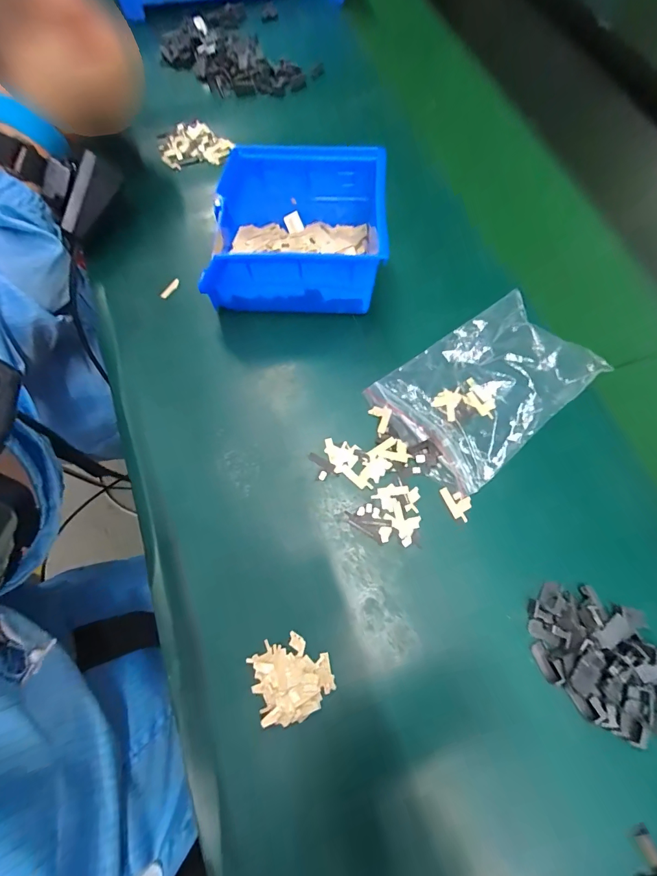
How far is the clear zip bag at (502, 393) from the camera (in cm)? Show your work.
Endpoints: (429, 475), (573, 342)
True span ≈ 14.9 cm
Apparent span = √((573 - 429)² + (475 - 342)²) = 196 px
Focal length ≈ 370 px
Depth = focal length × true span / apparent span = 370 × 14.9 / 196 = 28.1 cm
